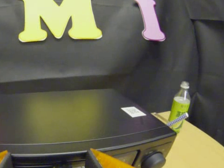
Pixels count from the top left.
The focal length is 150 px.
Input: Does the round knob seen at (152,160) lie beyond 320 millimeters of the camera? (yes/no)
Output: No.
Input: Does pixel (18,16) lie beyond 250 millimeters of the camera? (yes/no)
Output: Yes.
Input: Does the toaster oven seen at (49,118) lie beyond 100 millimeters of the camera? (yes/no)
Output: Yes.
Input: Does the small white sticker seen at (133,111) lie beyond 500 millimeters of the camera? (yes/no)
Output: No.
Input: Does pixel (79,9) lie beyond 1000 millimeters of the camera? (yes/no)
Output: No.
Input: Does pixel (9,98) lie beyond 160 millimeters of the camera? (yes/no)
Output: Yes.
